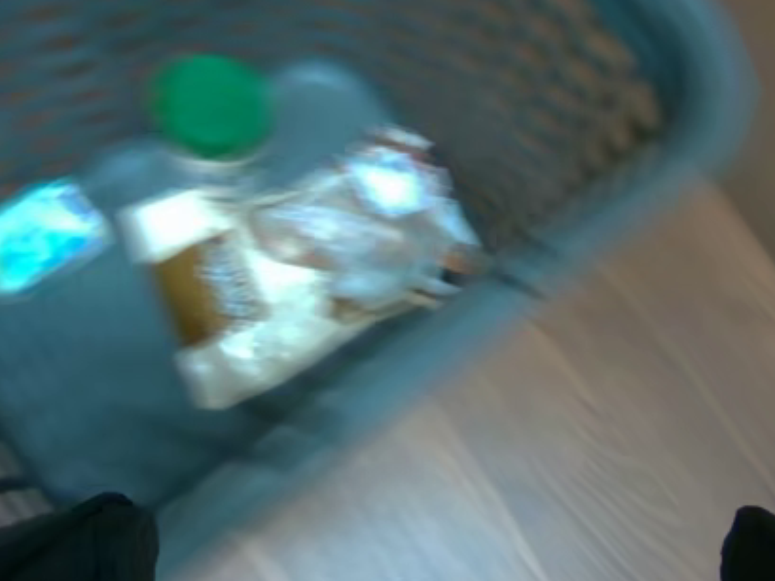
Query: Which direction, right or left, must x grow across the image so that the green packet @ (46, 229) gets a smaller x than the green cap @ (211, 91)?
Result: right
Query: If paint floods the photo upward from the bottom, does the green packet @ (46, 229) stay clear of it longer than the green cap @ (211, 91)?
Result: no
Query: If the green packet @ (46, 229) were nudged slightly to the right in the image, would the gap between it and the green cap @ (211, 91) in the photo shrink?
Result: yes
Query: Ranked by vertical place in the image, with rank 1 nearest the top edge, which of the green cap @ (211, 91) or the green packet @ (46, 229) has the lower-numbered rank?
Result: the green cap
